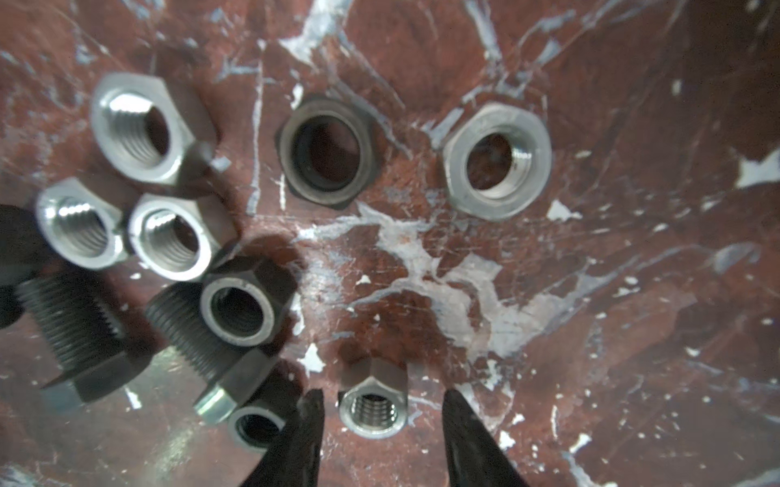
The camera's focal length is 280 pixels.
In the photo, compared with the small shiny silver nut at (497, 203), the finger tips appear lower.
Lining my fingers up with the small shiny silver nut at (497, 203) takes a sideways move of 3.0 centimetres to the right.
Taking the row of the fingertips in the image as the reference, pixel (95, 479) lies below it.
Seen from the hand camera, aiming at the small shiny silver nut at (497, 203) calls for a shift up.
